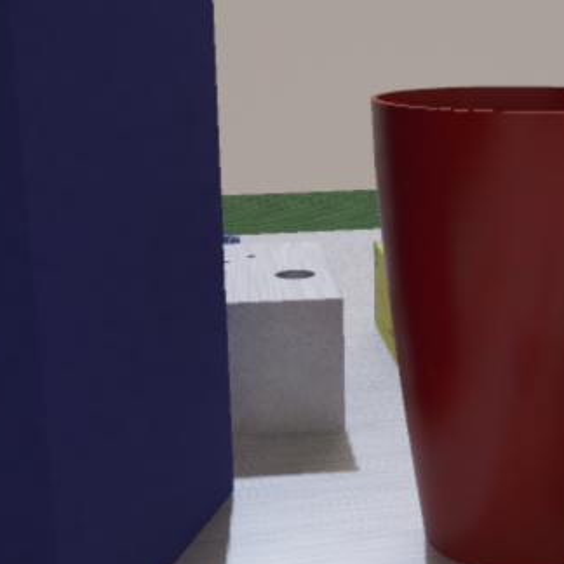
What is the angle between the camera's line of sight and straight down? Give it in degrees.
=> 76
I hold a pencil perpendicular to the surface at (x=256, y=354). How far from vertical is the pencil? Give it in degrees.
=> 90
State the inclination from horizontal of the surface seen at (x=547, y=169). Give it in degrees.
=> 87
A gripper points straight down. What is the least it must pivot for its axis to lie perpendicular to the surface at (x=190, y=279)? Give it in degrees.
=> 90
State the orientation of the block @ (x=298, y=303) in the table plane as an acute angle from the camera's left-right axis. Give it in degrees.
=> 87
